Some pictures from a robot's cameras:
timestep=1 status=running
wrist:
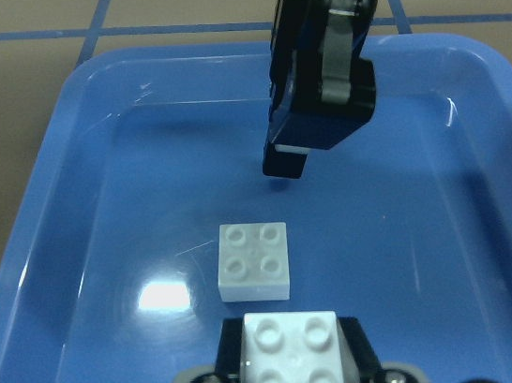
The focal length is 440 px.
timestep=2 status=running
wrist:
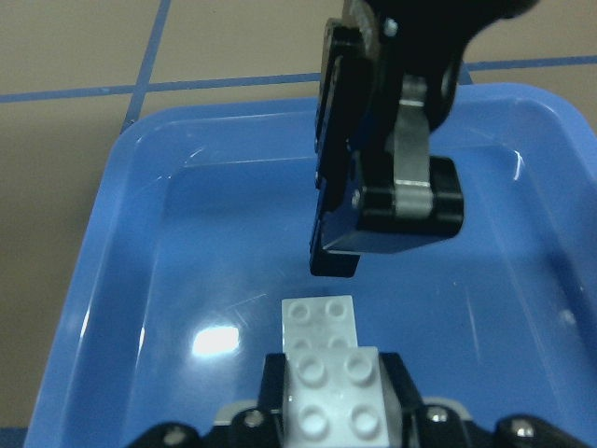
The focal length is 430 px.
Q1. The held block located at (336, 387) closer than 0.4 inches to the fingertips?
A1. no

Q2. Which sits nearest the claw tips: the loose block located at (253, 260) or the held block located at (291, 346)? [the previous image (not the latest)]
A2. That would be the held block.

